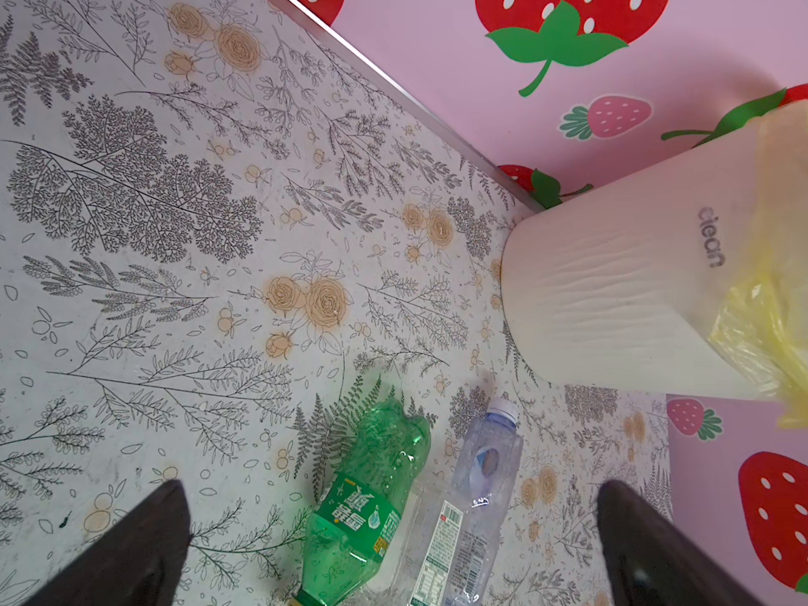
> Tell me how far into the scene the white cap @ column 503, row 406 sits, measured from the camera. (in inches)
Relative to the camera, the white cap @ column 503, row 406 sits at a depth of 17.4 inches.
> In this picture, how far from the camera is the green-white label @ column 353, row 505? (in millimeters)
Relative to the camera, the green-white label @ column 353, row 505 sits at a depth of 300 millimeters.
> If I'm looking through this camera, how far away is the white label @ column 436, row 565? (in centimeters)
The white label @ column 436, row 565 lies at roughly 32.6 centimeters from the camera.
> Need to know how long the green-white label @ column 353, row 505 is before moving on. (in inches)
The real-world length of the green-white label @ column 353, row 505 comes to approximately 2.1 inches.
